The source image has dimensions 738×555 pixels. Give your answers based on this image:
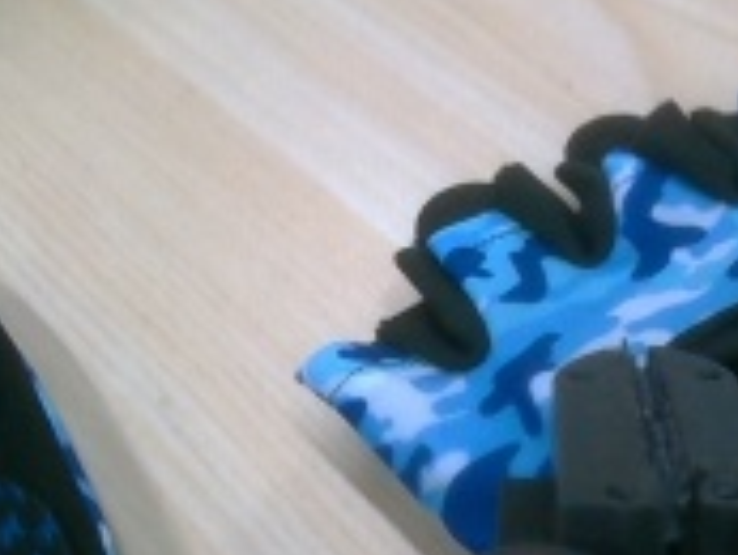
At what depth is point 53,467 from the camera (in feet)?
0.476

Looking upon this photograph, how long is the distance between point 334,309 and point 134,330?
0.118 ft

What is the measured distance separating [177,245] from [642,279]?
87 millimetres

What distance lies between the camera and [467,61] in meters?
0.186

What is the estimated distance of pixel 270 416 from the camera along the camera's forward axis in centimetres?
15.3

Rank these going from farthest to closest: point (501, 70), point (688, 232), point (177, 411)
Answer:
point (501, 70)
point (177, 411)
point (688, 232)

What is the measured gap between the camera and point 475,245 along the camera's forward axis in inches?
5.88

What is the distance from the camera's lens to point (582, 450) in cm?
8.2

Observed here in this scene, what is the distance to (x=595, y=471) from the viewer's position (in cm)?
7.8

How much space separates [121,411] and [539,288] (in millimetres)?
73

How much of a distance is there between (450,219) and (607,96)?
1.60 inches

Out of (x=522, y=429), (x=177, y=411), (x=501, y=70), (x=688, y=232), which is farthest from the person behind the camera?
(x=501, y=70)

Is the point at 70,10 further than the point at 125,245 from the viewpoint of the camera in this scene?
Yes

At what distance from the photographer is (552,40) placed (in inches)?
7.18

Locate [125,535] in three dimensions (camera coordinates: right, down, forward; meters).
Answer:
(-0.037, 0.040, 0.148)

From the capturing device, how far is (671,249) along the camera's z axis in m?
0.137

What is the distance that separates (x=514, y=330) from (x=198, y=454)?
55mm

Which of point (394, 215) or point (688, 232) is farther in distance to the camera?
point (394, 215)

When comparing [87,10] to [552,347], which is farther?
[87,10]

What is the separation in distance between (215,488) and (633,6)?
12.0 cm

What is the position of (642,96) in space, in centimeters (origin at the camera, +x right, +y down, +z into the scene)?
(5.0, -3.4, 16.8)

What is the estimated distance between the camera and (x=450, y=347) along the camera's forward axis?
0.135 metres

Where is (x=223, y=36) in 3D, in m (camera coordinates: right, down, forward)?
(-0.029, -0.050, 0.210)
